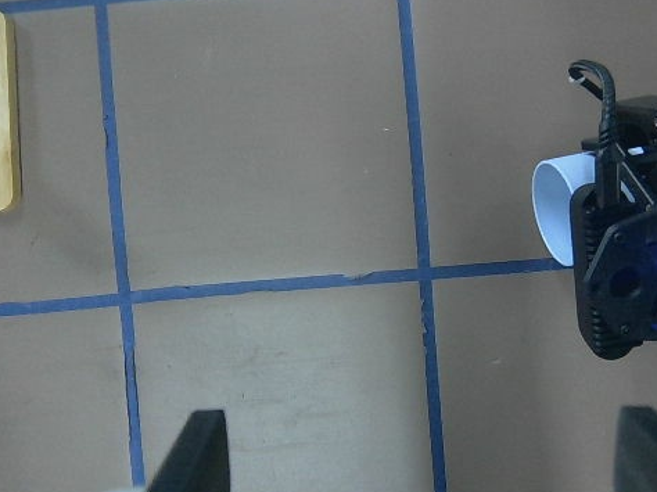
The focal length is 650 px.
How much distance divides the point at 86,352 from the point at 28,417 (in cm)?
7.1

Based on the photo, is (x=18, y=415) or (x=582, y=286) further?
(x=18, y=415)

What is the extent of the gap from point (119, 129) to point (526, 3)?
33.2 cm

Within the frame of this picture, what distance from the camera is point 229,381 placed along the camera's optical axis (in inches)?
20.28

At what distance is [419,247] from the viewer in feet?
1.651

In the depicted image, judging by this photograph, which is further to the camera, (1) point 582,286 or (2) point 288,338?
(2) point 288,338

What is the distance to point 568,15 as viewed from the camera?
0.495 metres

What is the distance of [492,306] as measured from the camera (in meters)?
0.497

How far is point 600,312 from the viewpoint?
29.4 cm

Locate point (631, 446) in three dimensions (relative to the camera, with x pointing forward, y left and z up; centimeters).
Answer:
(13.0, -6.3, -4.2)

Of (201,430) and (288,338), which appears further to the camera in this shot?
(288,338)

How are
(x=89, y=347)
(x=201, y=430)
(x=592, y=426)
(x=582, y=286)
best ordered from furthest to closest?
(x=89, y=347) > (x=592, y=426) > (x=582, y=286) > (x=201, y=430)

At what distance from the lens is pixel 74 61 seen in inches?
20.84

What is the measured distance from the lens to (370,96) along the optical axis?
50.8 centimetres

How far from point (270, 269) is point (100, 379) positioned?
0.529 ft

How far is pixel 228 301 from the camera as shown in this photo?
0.516 m

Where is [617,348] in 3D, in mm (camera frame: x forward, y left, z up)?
(299, -138, -49)

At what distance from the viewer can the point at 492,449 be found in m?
0.495

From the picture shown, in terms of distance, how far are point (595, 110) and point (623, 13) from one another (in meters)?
0.078

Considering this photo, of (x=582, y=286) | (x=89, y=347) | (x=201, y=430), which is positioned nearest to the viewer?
(x=201, y=430)

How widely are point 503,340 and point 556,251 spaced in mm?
80

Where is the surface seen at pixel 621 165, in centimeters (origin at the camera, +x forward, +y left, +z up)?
(32.1, -14.9, 4.1)

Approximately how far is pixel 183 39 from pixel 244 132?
0.285 feet
